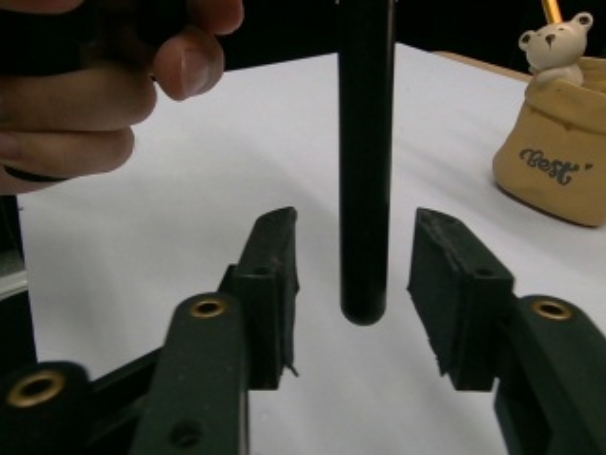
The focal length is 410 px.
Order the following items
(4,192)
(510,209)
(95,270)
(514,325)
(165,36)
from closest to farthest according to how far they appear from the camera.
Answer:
(514,325) → (165,36) → (4,192) → (95,270) → (510,209)

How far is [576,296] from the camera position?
0.189 metres

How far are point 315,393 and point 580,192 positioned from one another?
7.24 inches

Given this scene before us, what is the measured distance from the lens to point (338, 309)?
18.6cm

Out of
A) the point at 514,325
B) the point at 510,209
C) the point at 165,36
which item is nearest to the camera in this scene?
the point at 514,325

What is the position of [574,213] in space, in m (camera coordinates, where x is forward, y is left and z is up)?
(0.229, -0.157, 0.008)

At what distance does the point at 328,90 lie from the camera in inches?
17.09

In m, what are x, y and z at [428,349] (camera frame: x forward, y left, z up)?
(0.167, -0.052, -0.050)

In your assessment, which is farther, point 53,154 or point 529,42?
point 529,42

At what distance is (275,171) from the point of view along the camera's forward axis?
0.292 m

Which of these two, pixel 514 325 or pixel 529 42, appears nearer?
pixel 514 325

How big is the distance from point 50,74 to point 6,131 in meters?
0.024

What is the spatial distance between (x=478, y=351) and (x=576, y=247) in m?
0.190

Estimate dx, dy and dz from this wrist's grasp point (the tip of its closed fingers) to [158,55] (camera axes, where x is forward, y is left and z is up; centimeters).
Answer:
(0.4, 5.4, 5.4)

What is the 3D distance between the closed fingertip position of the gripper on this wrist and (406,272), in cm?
10.2

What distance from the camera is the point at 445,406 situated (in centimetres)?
14.7

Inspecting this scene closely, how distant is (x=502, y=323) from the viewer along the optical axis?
0.226 ft

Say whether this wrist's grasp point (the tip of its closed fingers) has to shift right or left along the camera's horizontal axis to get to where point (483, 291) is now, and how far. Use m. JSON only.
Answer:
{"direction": "right", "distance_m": 0.017}

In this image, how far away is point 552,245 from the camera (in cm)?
22.1

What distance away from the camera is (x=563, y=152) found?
21.9cm

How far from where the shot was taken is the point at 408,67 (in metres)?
0.505

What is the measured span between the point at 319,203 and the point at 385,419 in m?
0.142

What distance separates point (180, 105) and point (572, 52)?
317 millimetres

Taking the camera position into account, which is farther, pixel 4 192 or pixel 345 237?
pixel 4 192

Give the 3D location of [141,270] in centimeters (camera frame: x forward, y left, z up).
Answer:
(21.2, 8.2, -2.2)

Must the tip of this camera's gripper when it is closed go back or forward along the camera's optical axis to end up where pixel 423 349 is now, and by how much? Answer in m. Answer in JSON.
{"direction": "forward", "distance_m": 0.055}

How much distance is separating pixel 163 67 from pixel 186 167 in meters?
0.188
